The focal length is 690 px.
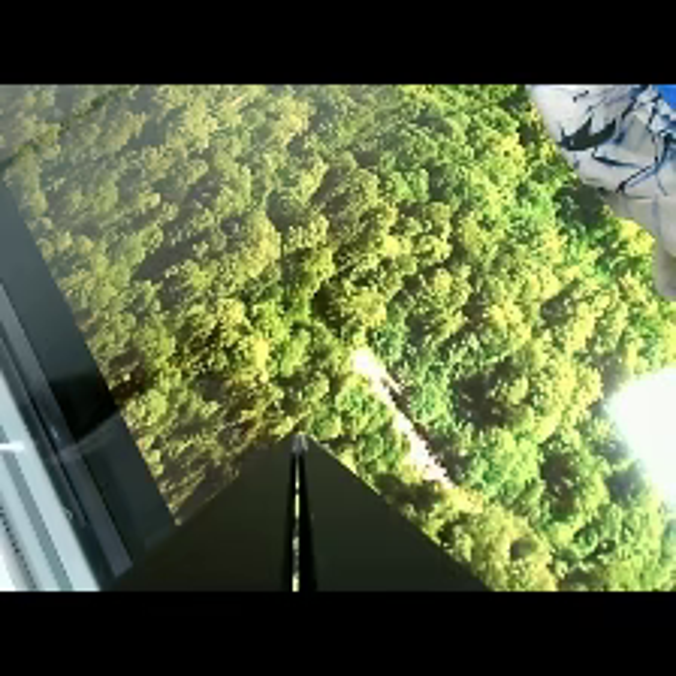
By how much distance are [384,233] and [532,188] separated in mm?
98

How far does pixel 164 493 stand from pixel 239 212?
0.200 meters

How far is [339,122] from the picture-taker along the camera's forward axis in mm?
487

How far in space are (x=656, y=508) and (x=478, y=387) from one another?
4.59 inches

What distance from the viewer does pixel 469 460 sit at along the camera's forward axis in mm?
412

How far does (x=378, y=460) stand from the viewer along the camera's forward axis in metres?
0.422

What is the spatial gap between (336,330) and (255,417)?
0.077 m

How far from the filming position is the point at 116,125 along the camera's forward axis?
52.9cm

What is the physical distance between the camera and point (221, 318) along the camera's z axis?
1.544ft

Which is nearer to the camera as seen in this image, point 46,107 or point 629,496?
point 629,496

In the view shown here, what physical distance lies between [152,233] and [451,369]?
23.3cm

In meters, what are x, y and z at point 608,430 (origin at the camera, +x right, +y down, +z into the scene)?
(0.181, 0.033, 0.401)

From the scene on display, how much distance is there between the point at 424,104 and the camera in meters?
0.476

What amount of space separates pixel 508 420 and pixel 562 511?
5.9 centimetres

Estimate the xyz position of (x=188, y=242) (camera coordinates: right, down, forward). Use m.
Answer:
(-0.075, -0.093, 0.491)

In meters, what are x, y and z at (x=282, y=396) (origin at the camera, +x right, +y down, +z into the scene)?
(-0.008, 0.015, 0.446)

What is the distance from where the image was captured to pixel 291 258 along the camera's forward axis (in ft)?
1.544

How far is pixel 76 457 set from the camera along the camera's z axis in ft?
1.540

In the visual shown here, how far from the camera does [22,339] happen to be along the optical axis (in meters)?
0.496
